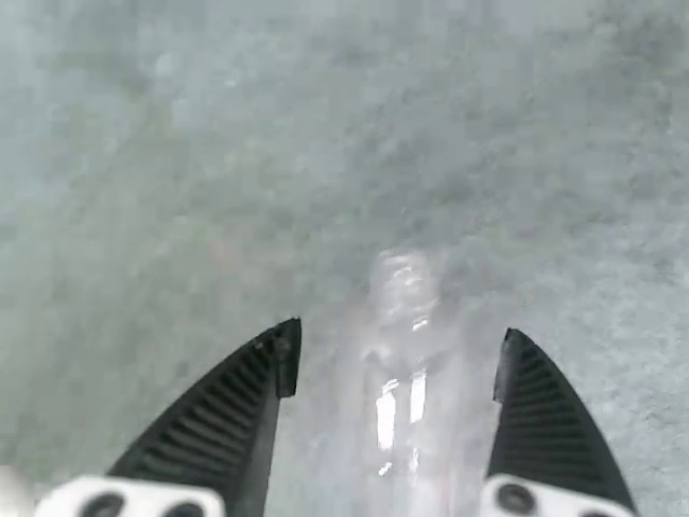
1. How far from the camera would you say pixel (265, 299) is, in cm? No need to be exact.
The depth is 16 centimeters.
2. How far from the camera would you say pixel (423, 138) is, in cm? No need to be exact.
The depth is 14 centimeters.
3. How far from the camera would you say pixel (40, 108) is, in cm? No need to be exact.
The depth is 13 centimeters.
4. How far from the camera would you say pixel (385, 404) is, in cm? No need to be exact.
The depth is 18 centimeters.
